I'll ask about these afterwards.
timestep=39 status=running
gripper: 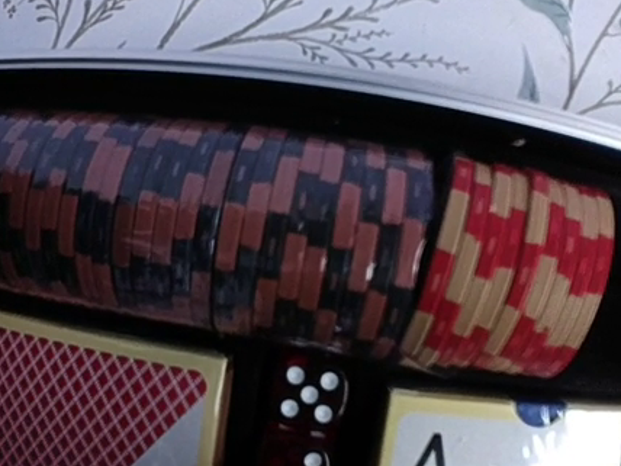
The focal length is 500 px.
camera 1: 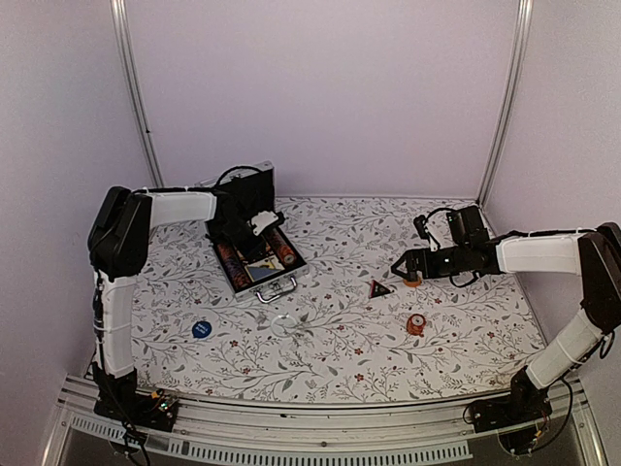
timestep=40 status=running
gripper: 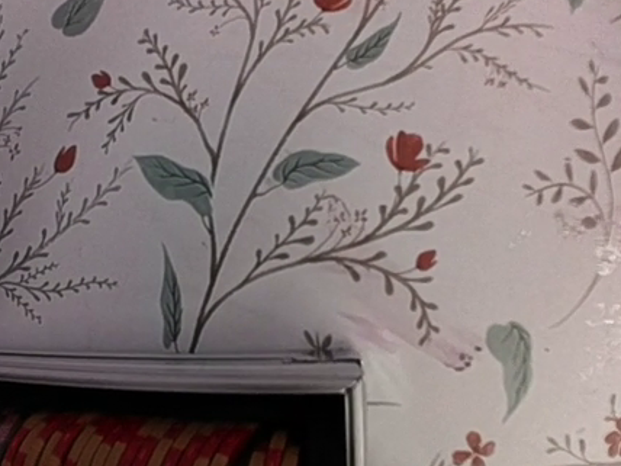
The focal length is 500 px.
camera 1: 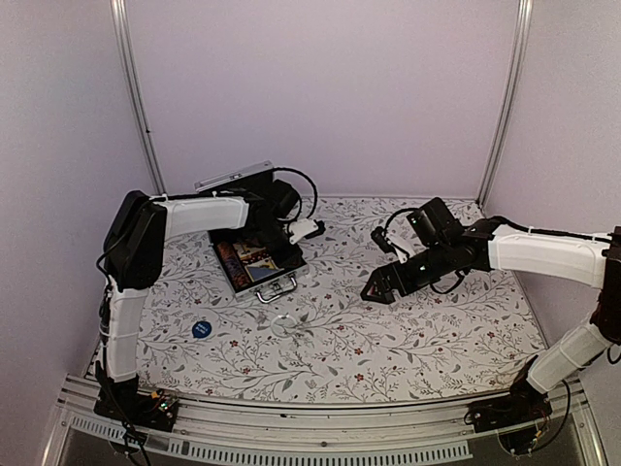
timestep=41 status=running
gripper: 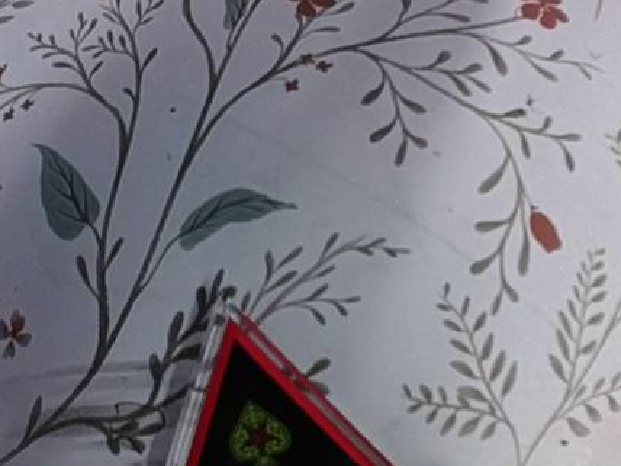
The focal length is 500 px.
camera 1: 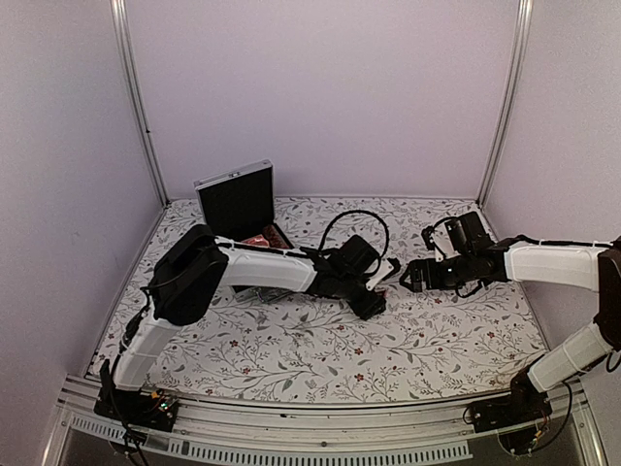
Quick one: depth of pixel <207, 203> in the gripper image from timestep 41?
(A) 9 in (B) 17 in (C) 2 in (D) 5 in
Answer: (D) 5 in
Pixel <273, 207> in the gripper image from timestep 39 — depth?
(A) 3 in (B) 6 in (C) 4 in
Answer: (A) 3 in
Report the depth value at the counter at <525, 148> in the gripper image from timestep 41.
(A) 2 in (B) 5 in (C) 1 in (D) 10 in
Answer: (B) 5 in
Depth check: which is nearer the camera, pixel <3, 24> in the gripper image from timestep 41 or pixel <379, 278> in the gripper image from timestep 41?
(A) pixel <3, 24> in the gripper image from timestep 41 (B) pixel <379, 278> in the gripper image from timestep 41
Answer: (B) pixel <379, 278> in the gripper image from timestep 41
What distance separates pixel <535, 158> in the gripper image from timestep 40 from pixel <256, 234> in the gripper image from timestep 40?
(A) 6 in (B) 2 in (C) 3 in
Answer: (C) 3 in
